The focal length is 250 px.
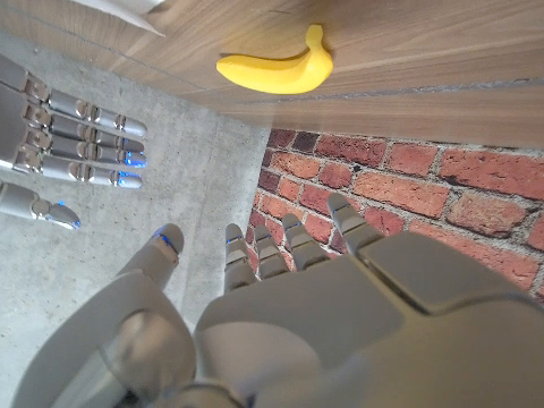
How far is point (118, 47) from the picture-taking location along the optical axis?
17.37 inches

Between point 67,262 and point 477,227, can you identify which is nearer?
point 477,227

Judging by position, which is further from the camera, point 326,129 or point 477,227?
point 326,129

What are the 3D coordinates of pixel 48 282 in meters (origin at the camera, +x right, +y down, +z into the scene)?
(-0.631, 0.204, 0.627)

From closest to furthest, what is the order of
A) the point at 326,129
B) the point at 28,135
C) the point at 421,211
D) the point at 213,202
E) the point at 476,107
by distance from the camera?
1. the point at 28,135
2. the point at 476,107
3. the point at 421,211
4. the point at 326,129
5. the point at 213,202

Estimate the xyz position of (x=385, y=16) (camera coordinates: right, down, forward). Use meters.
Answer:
(0.092, -0.143, 0.229)

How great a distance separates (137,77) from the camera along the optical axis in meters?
0.616

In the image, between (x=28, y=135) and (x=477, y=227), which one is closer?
(x=28, y=135)

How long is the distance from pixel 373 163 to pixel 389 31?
1.403 ft

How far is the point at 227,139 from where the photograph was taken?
863mm

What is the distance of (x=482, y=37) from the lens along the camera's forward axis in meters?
0.235

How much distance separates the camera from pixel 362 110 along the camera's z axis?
491mm

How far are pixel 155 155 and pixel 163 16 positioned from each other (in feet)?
1.621

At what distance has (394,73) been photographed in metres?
0.326

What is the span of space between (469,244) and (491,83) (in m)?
0.298

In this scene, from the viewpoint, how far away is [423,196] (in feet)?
1.859

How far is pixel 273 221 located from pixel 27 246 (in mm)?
717

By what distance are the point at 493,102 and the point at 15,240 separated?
38.26 inches

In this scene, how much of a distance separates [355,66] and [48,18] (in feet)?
1.609

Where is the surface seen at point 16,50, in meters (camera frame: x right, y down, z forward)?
(-0.586, -0.325, 0.513)

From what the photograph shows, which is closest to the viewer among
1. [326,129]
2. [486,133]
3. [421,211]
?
[486,133]

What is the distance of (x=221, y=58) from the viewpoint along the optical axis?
392 millimetres

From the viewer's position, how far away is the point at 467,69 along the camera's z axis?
0.288 meters
